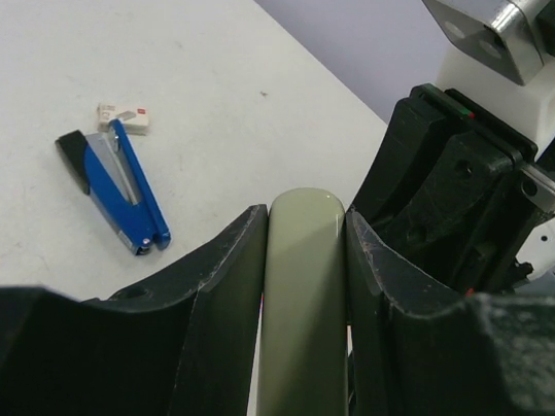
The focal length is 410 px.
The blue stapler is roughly 2.0in across.
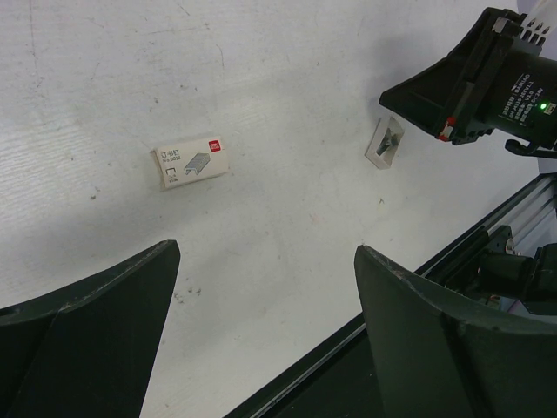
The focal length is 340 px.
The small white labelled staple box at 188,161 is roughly 1.2in across.
